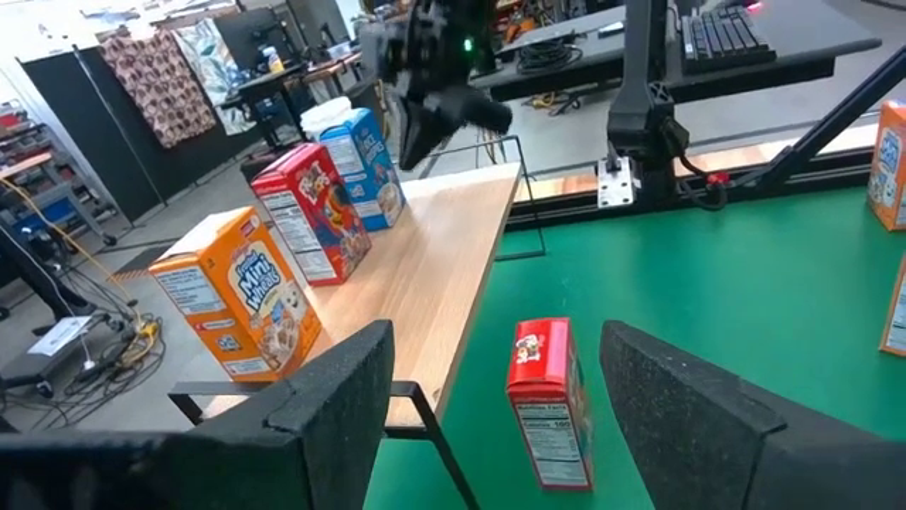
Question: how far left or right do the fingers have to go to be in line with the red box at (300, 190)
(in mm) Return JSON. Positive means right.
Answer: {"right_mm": -152}

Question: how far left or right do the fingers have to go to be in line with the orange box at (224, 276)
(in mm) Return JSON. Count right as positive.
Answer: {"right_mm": -166}

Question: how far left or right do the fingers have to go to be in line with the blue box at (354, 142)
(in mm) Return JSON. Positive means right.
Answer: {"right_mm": -121}

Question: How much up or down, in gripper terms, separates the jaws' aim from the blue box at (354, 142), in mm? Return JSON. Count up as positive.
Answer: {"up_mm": 6}

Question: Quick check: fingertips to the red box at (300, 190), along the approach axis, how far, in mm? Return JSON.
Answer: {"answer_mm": 312}

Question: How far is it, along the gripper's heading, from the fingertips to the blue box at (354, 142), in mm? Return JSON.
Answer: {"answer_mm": 404}

